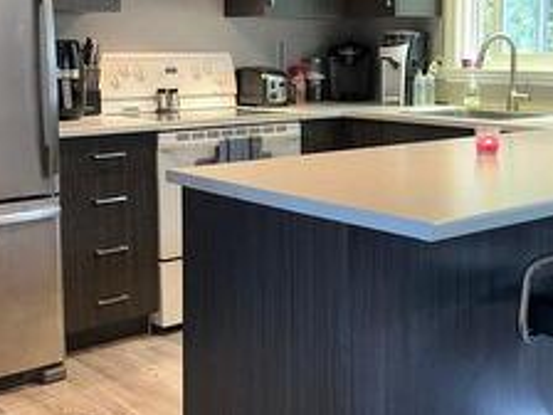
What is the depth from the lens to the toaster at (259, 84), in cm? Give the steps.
Edge pixels: (236, 86), (289, 86)
Actual size across the view ≈ 28.0 cm
Size in the image = 289 - 236 = 53 px
Focal length ≈ 860 px
Depth = focal length × actual size / size in the image = 860 × 28.0 / 53 = 454.3 cm
